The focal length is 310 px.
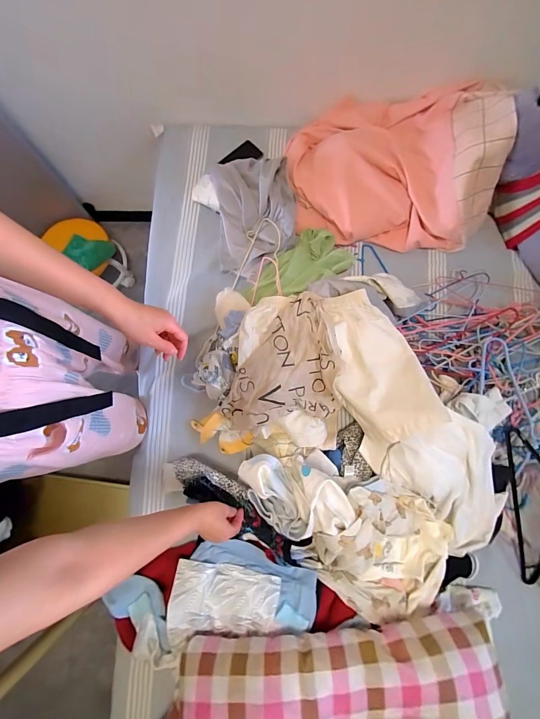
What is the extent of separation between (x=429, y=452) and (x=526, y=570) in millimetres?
396

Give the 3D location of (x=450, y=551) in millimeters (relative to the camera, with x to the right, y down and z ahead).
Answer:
(386, 411, 664)

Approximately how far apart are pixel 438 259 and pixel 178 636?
1.094 meters

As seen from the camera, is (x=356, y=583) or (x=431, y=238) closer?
(x=356, y=583)

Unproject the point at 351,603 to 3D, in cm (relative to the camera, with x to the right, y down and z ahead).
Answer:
(16.8, 50.1, 63.7)

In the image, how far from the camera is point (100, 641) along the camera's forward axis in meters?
1.023

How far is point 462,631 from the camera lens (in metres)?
0.584

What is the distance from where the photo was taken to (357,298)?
2.483 ft

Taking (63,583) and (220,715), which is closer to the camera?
(63,583)

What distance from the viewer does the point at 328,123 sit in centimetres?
89.7

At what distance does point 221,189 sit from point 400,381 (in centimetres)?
67.5

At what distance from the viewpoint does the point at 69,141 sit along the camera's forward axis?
105.0 centimetres

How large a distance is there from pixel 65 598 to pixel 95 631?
1.050 metres

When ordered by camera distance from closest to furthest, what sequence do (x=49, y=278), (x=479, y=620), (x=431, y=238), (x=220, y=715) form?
(x=49, y=278) → (x=220, y=715) → (x=479, y=620) → (x=431, y=238)

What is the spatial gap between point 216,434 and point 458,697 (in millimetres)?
640

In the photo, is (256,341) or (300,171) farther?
(300,171)

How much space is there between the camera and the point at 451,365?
74.3 cm

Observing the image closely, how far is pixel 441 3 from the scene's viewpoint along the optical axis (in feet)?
1.467

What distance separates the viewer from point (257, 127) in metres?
0.934

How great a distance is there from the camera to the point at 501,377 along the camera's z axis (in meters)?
0.726

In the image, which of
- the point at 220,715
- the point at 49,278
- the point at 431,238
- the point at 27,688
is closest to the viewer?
the point at 49,278

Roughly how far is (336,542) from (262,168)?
897 millimetres

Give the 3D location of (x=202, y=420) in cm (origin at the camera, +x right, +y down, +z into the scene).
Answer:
(-16.7, 15.2, 76.5)
